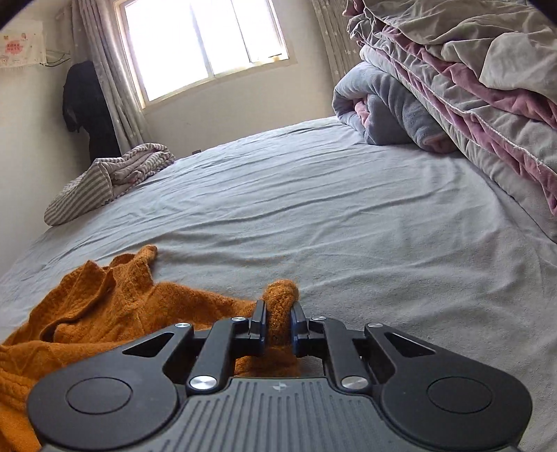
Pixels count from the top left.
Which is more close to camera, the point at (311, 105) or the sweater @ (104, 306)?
The sweater @ (104, 306)
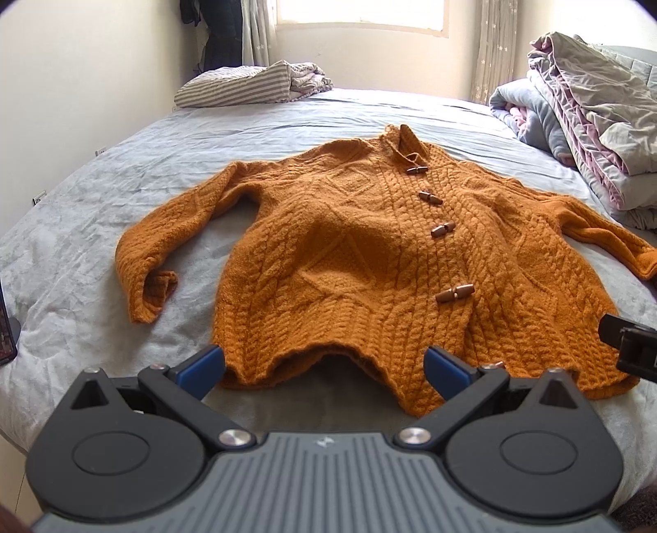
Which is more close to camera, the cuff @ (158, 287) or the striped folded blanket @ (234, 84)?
The cuff
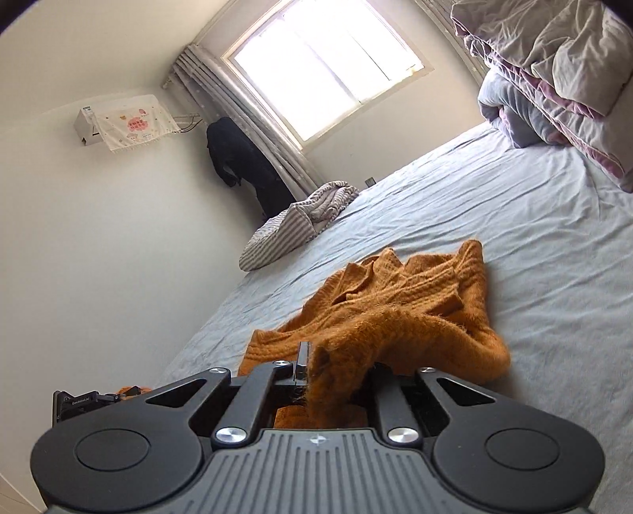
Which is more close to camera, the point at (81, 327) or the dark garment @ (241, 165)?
The point at (81, 327)
